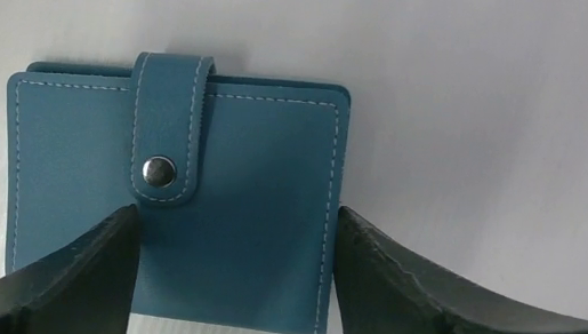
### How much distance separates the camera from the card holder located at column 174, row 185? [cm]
roughly 13.8 centimeters

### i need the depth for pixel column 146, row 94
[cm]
roughly 13.3 centimeters

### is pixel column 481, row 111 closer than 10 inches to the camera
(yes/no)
yes

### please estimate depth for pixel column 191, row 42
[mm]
roughly 154 millimeters

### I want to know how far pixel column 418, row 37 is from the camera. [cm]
roughly 15.3 centimeters

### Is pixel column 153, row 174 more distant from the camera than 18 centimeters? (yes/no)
no

